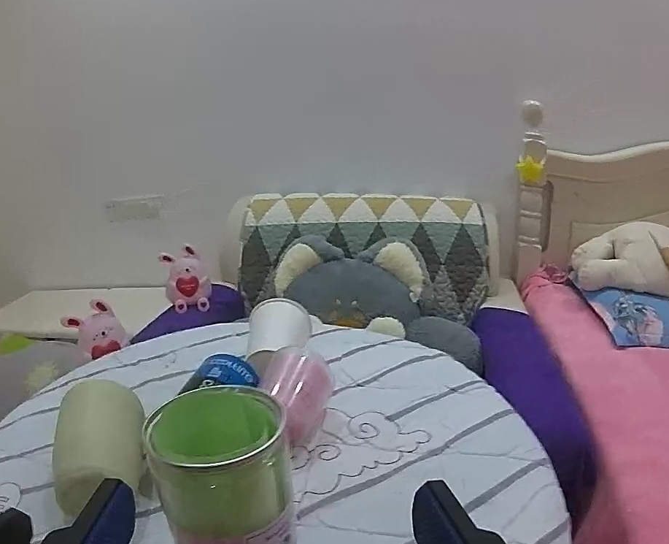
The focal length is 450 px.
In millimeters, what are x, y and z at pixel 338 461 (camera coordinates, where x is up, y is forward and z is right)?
(-151, 341, 6)

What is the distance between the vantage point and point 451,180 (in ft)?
4.10

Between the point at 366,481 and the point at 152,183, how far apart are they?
1.34 meters

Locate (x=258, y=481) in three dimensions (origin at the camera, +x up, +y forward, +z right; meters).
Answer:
(-0.088, 0.174, -0.031)

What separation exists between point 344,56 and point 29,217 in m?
1.35

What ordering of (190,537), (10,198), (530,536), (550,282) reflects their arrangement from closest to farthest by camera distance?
(190,537) → (530,536) → (550,282) → (10,198)

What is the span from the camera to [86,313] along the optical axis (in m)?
1.35

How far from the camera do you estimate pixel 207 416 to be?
0.698 ft

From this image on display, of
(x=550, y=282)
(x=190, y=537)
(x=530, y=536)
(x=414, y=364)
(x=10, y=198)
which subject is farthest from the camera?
(x=10, y=198)

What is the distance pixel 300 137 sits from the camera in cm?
129.2

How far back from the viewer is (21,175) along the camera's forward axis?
4.842 ft

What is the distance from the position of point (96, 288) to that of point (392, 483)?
1.60m

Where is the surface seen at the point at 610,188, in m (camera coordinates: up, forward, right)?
(0.283, 1.122, 0.800)

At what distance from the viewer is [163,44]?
1.25 m

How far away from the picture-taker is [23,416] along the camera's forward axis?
381 mm

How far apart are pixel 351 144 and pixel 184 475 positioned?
3.951 feet

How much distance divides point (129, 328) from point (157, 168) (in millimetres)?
543

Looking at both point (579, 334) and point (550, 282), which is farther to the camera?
point (550, 282)

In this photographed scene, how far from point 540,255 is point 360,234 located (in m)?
0.54

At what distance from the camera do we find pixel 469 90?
115.7cm

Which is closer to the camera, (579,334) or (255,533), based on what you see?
(255,533)

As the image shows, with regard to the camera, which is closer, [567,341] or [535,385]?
[535,385]

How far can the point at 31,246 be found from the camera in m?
1.58
